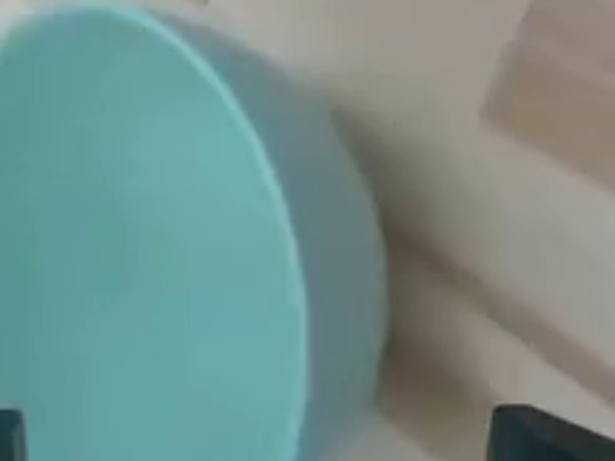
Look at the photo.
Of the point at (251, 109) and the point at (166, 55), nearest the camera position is the point at (251, 109).
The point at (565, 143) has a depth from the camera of 22.7 centimeters.
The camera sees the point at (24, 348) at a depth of 28.1 centimeters.
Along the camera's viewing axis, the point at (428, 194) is 25.2 centimeters out.
